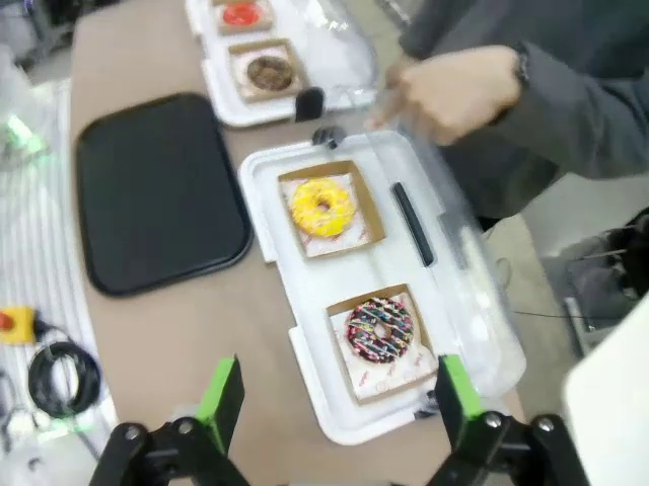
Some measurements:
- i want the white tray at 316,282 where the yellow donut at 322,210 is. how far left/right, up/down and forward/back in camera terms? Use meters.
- Right by 0.009 m, then up by 0.106 m, then forward by 0.013 m.
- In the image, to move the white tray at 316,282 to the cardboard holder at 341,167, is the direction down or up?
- Up.
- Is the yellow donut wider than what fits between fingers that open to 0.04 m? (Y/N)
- Y.
